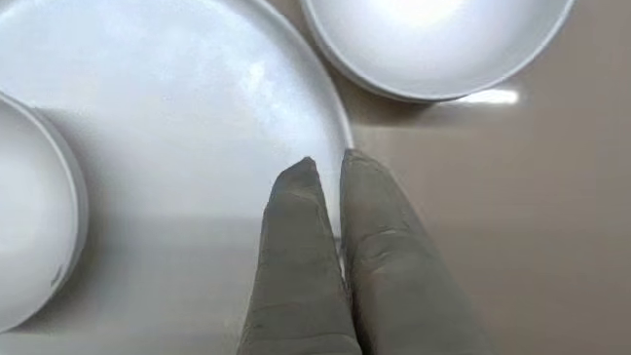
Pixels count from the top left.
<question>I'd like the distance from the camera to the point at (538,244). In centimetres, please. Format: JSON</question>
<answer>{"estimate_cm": 35.4}</answer>
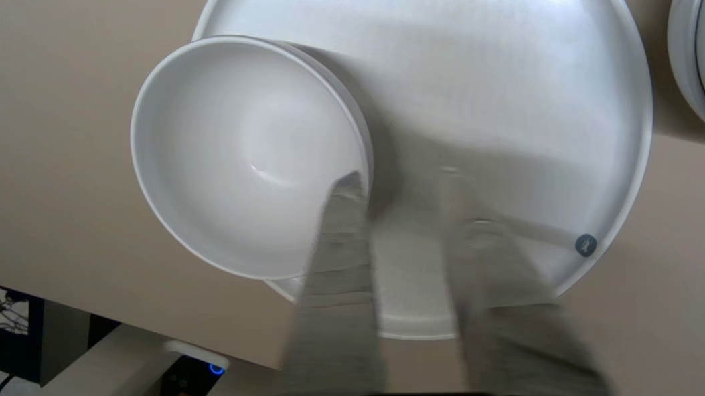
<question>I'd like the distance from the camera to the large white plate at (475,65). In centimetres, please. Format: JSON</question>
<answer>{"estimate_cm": 22.0}</answer>
